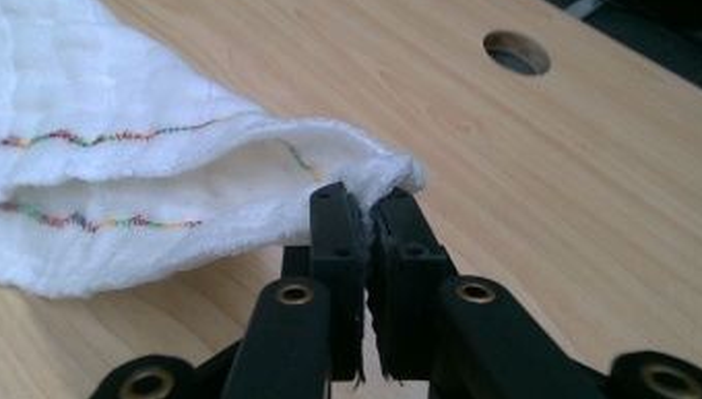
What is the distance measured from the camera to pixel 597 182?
0.266 meters

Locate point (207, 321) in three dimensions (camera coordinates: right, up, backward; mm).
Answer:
(-57, -48, -175)

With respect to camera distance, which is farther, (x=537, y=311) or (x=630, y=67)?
(x=630, y=67)

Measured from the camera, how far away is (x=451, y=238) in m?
0.222

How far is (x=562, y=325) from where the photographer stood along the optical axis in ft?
0.687

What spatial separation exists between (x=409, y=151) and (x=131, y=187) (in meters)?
0.143

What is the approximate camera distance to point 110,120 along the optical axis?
189 mm

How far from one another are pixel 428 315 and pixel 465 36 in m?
0.286

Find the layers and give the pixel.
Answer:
(91, 166)

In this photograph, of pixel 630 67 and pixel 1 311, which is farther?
pixel 630 67

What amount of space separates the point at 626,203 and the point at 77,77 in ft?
0.972

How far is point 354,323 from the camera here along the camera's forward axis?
7.8 centimetres

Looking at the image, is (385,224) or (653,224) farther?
(653,224)

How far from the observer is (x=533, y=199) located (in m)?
0.248

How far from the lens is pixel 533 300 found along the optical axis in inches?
8.39

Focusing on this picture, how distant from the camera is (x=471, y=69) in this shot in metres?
0.301

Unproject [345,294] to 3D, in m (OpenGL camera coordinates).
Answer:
(-0.001, -0.016, -0.077)
